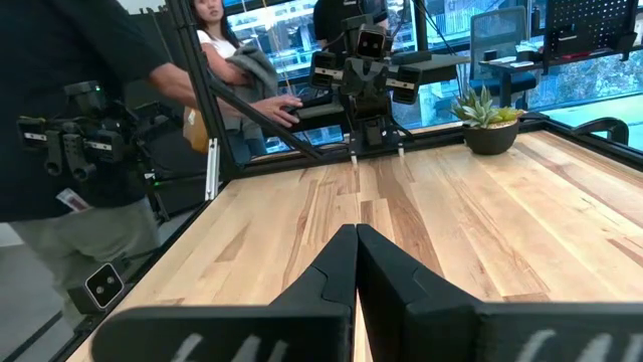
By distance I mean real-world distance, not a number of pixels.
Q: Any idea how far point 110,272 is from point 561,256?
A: About 53.0 cm
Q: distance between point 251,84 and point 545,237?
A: About 128.2 cm
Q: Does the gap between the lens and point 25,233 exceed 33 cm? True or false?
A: True
